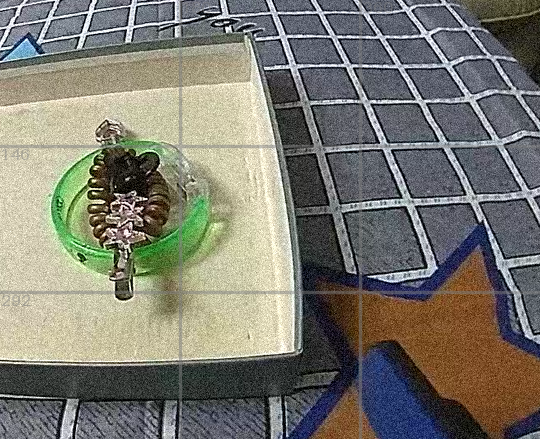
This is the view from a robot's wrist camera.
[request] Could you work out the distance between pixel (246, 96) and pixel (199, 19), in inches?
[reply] 4.8 in.
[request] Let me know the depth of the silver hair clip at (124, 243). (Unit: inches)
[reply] 8.2 in.
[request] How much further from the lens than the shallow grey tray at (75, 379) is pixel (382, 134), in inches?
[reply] 5.1 in.
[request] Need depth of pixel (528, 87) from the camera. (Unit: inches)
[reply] 12.9 in.
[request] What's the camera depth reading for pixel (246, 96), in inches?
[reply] 12.3 in.
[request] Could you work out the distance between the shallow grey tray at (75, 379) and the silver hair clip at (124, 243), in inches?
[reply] 2.5 in.
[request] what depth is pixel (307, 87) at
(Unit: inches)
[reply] 12.7 in.
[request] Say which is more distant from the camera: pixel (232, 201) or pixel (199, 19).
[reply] Pixel (199, 19).
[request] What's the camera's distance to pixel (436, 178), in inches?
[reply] 10.6 in.
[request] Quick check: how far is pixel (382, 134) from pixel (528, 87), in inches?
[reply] 5.4 in.
